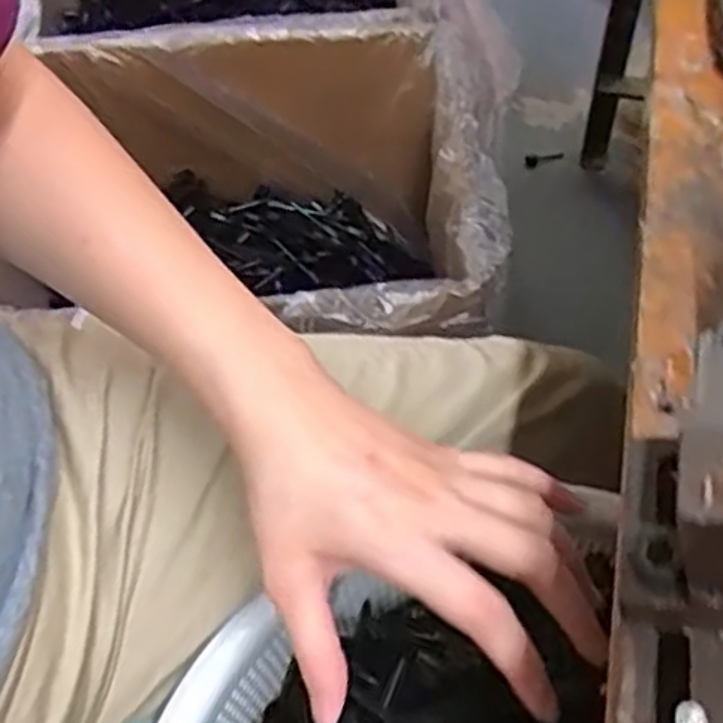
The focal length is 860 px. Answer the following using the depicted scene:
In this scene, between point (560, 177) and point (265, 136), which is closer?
point (265, 136)

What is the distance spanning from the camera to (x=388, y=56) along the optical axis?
0.78 m

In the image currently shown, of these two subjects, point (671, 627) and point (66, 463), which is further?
point (66, 463)

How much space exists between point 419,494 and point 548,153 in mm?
1049

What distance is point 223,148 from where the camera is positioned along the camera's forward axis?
2.841ft

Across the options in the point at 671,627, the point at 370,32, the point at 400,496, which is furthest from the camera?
the point at 370,32

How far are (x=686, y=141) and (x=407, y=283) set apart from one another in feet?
1.00

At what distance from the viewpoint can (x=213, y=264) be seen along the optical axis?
0.37m

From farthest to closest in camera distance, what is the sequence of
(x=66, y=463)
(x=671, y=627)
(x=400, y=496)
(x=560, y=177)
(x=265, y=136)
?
(x=560, y=177), (x=265, y=136), (x=66, y=463), (x=400, y=496), (x=671, y=627)

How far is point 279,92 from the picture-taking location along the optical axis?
80.6 centimetres

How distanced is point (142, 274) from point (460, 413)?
0.617 ft

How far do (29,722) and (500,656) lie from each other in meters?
0.18

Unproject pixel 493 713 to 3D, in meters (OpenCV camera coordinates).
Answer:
(0.056, 0.148, 0.370)

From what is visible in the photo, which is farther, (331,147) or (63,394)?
(331,147)

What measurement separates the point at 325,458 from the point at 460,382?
0.16 meters

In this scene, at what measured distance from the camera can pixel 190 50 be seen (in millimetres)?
784

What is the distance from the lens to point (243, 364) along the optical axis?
344 millimetres

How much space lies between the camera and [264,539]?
13.14 inches

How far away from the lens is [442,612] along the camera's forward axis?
312mm

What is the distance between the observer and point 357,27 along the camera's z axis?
2.533ft

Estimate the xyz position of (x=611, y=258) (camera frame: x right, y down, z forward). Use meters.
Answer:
(0.358, -0.148, 1.204)

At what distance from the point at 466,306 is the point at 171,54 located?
1.263 feet

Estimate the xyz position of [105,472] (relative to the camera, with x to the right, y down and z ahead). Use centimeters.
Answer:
(-11.4, 4.9, 39.8)
